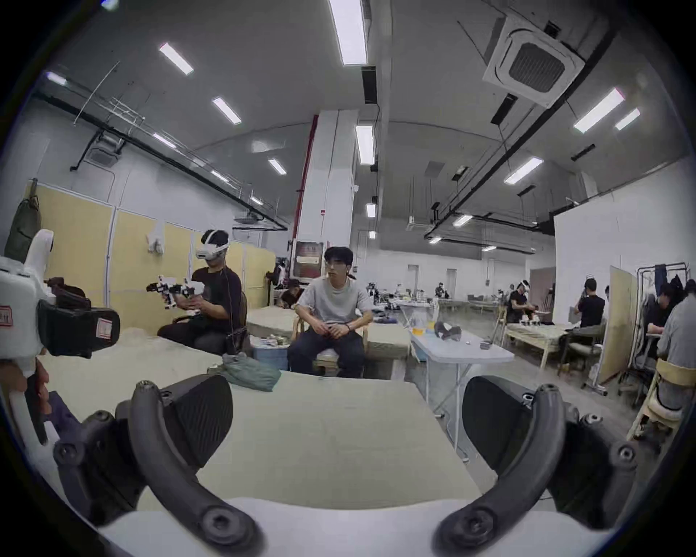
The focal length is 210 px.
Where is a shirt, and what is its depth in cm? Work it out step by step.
Location: (332, 304)
Opposite edges: (311, 281), (355, 313)
Span in pixels = √((355 - 311)² + (313 - 281)²) = 54 px
Actual span ≈ 42.4 cm
Depth = focal length · actual span / span in pixels = 210 · 42.4 / 54 = 164.9 cm
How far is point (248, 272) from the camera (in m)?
2.964
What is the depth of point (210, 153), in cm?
543.3
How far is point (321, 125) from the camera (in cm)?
423.2
